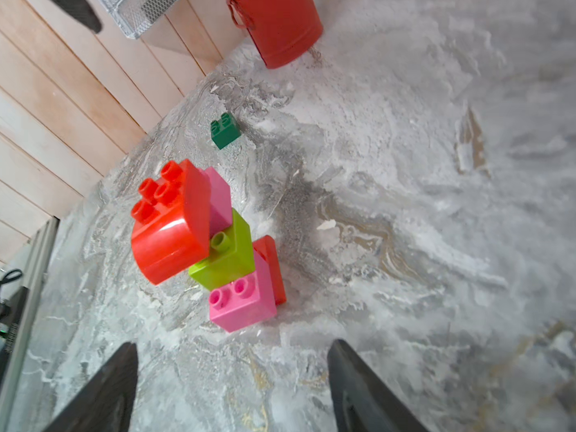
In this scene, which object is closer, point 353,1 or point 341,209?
point 341,209

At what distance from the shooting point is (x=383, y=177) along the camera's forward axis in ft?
0.65

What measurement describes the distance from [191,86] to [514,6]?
53.1cm

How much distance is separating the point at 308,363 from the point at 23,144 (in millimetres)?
645

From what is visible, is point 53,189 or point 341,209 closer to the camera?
point 341,209

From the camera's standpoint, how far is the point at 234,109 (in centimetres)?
38.0

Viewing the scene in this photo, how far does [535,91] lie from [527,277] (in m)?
0.11

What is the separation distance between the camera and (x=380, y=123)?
0.23 m

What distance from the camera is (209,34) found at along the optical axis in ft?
1.79

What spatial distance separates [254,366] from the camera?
16.3 centimetres

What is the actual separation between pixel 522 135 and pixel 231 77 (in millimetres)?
405

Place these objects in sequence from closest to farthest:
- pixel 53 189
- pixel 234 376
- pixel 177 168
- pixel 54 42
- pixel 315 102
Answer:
pixel 177 168 < pixel 234 376 < pixel 315 102 < pixel 54 42 < pixel 53 189

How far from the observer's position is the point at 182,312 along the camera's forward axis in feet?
0.69

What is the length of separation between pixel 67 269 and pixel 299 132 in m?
0.38

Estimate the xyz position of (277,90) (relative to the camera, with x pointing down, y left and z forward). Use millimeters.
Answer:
(-151, 16, 348)

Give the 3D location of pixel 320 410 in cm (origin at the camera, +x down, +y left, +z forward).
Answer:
(8.5, -1.4, 13.9)

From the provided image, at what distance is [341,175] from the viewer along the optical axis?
216 mm

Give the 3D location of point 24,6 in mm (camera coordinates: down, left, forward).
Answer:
(-337, 449, 376)

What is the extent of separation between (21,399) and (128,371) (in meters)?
0.30

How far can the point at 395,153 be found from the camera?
0.21m

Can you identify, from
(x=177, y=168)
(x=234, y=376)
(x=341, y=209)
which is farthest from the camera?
(x=341, y=209)

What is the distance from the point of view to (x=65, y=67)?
0.44 m

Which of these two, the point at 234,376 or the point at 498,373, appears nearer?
the point at 498,373
